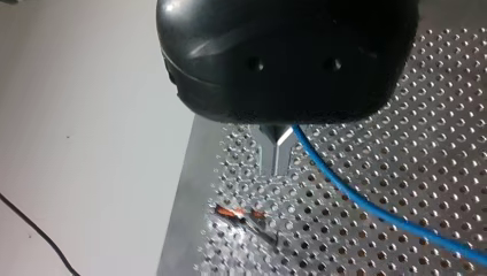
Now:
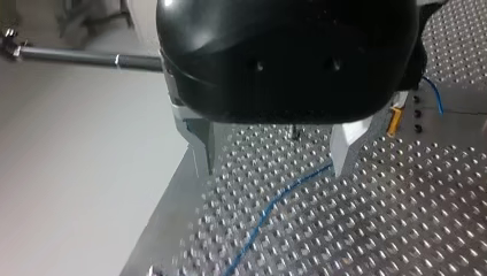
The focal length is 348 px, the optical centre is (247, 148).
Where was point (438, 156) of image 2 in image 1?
[431, 43]
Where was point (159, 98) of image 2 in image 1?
out of view
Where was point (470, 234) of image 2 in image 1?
[453, 114]
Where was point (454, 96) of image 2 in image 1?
out of view
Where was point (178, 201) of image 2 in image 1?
[208, 124]
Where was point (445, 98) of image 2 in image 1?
out of view
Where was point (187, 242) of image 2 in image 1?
[223, 156]
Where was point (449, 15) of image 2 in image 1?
out of view
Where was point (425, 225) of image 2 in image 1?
[415, 113]
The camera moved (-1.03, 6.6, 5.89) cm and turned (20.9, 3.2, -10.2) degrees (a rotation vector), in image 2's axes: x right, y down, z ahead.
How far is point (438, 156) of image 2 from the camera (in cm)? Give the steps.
Same point in image 1: (431, 43)
Lens distortion: small
Without the rotation = (431, 43) rotated by (-20.9, -3.2, 10.2) degrees = (406, 204)
Parallax in y = 204 - 156 = 48 px
Pixels from centre = 204 - 148 = 56 px
Depth = (focal length * move down - pixels from centre * move ahead) / parallax = (348 * 6.6 - 56 * 5.89) / 48 = (2296.8 - 329.84) / 48 = 1966.96 / 48 = 41.0 cm
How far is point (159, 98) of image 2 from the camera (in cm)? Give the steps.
Same point in image 1: out of view, so can't triangulate
Estimated depth ≈ 174.3 cm
